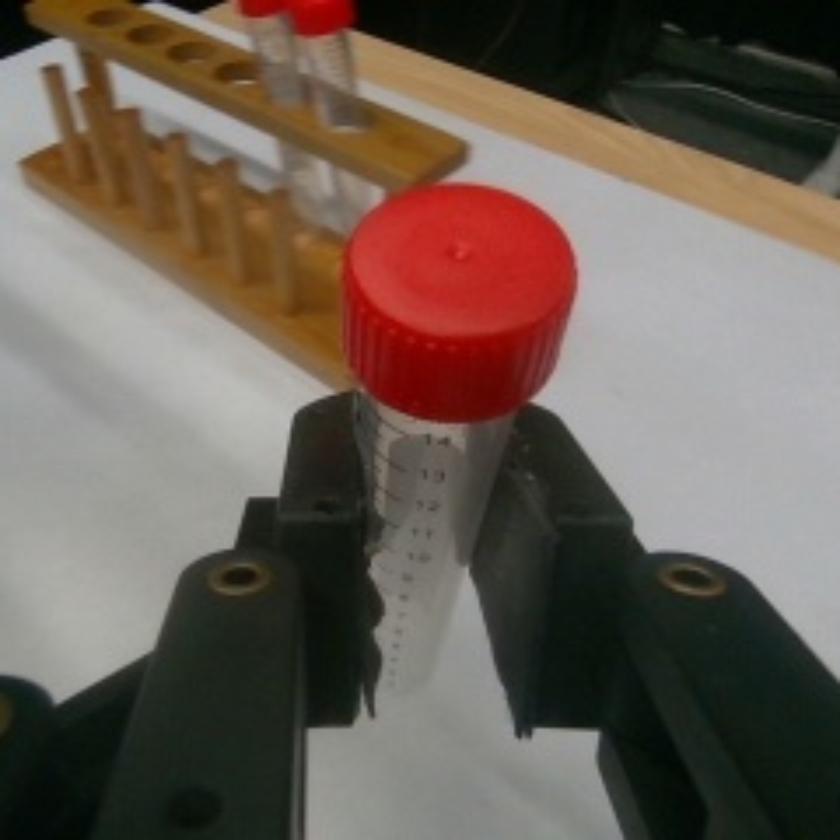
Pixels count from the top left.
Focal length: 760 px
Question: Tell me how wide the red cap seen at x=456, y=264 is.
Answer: 1.8 centimetres

